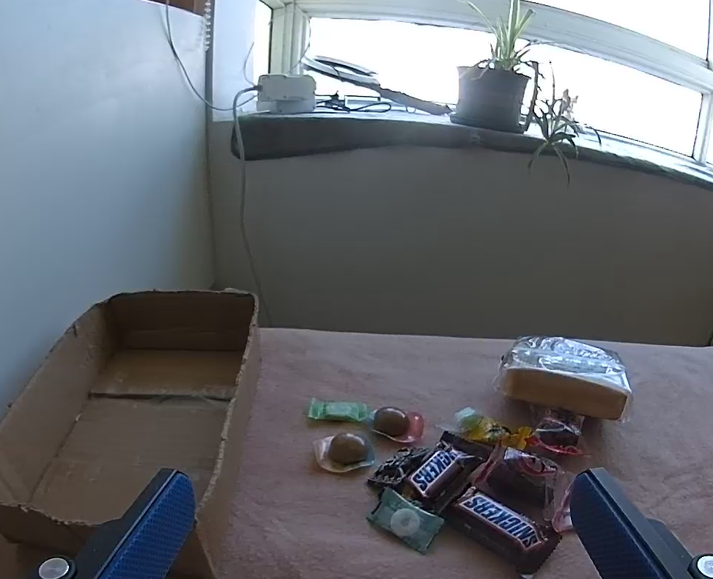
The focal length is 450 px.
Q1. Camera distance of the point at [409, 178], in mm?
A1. Around 781 mm.

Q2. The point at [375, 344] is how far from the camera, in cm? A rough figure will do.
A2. Around 45 cm.

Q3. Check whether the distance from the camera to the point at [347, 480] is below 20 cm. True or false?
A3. False.

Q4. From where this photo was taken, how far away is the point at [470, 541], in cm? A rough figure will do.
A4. Around 24 cm.

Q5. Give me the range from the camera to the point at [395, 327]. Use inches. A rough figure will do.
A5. Around 35 in.

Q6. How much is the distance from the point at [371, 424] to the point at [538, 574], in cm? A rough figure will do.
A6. Around 17 cm.

